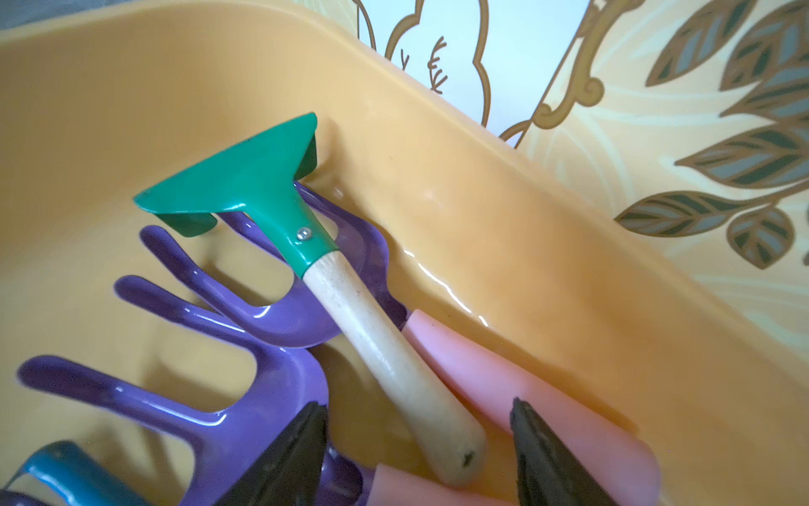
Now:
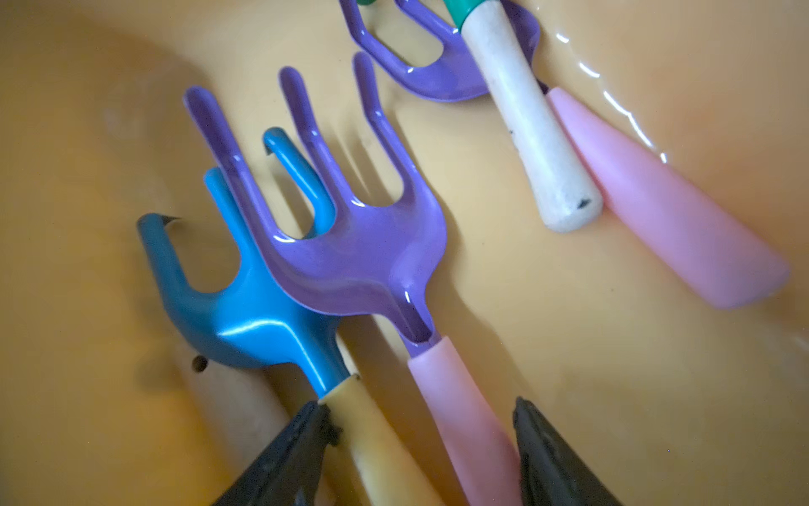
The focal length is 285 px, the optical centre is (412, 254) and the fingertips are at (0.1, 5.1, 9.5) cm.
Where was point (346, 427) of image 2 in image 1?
out of view
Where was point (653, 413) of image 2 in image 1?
out of view
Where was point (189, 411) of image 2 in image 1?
out of view
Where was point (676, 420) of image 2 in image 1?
out of view
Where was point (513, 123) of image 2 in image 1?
[375, 370]
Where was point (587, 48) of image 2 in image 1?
[432, 263]
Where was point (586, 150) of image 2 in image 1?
[456, 375]
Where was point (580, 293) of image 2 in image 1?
out of view
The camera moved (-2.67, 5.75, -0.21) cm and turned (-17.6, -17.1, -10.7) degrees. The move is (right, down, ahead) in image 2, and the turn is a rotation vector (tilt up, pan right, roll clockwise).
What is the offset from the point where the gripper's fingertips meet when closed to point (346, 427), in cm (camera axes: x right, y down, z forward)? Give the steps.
Match in image 1: out of view, so can't triangulate
Depth by eye ≈ 8.6 cm
Right of the camera ≈ -2.0 cm
Down from the camera ≈ 4.9 cm
Offset = (right, down, depth) - fingertips = (-2.0, 4.9, 8.6) - (0.1, 5.1, 9.5) = (-2.1, -0.2, -0.9) cm
Would the fingertips close on that exact spot? maybe
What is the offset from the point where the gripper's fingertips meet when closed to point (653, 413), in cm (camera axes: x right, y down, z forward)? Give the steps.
Match in image 1: out of view, so can't triangulate
Depth by eye ≈ 10.8 cm
Right of the camera ≈ 9.2 cm
Down from the camera ≈ 5.6 cm
Offset = (right, down, depth) - fingertips = (9.2, 5.6, 10.8) - (0.1, 5.1, 9.5) = (9.1, 0.5, 1.3) cm
Would the fingertips close on that exact spot? no
